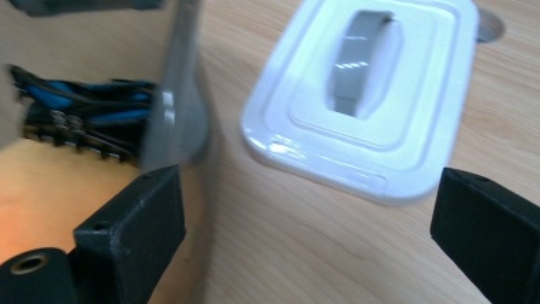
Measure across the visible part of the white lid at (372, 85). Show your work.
Real span ≈ 17.2 cm
Opposite edges: (270, 58), (462, 110)
Span in the image = √((462 - 270)² + (110 - 58)²) = 199 px
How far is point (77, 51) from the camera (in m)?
0.333
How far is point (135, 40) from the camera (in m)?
0.333
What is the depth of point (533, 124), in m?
0.249
